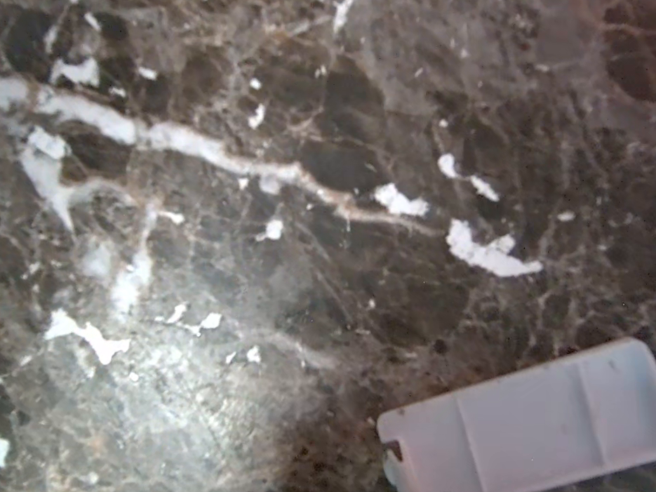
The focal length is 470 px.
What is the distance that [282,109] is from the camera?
0.104 meters

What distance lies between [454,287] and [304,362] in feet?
0.122

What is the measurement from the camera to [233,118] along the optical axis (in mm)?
105

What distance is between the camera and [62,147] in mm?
108

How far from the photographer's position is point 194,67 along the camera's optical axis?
0.105m

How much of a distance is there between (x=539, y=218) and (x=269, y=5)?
0.073 metres

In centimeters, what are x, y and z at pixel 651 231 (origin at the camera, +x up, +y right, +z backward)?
(0.3, 6.9, -10.0)

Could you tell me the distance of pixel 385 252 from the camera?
104 millimetres

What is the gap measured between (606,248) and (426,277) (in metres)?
0.039

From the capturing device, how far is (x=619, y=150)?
9.9 centimetres

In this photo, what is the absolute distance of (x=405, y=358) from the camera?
0.106 meters

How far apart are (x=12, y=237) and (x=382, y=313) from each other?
8.7 cm

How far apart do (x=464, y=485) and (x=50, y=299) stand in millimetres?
103

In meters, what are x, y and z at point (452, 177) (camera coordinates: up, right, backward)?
(0.014, 0.027, -0.102)

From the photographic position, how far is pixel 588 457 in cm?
10.3

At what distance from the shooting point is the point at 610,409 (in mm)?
101

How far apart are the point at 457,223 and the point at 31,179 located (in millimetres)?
97

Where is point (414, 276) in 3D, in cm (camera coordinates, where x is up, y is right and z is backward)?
(-0.7, 1.9, -10.4)
